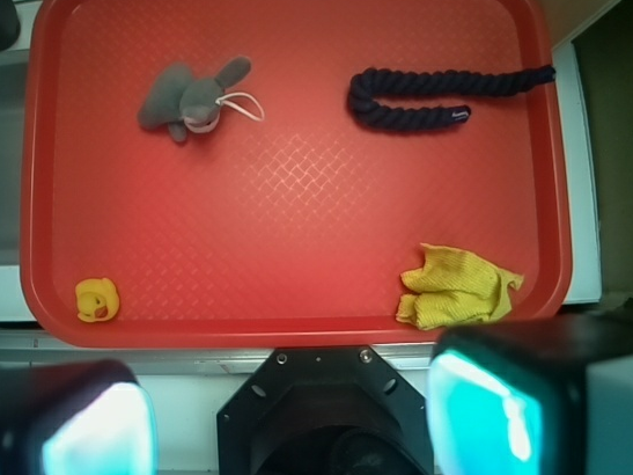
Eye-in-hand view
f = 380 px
Q: How far into the scene is pixel (x=296, y=289), counting from the camera?
(a) 29.7 cm (b) 15.0 cm (c) 7.6 cm
A: (a)
Q: Give me the direct distance from pixel (x=24, y=279) to pixel (x=329, y=43).
(a) 30.5 cm (b) 7.8 cm (c) 60.3 cm (d) 15.4 cm
A: (a)
Q: Give me the depth of pixel (x=24, y=279).
(a) 57.3 cm (b) 26.6 cm
A: (b)
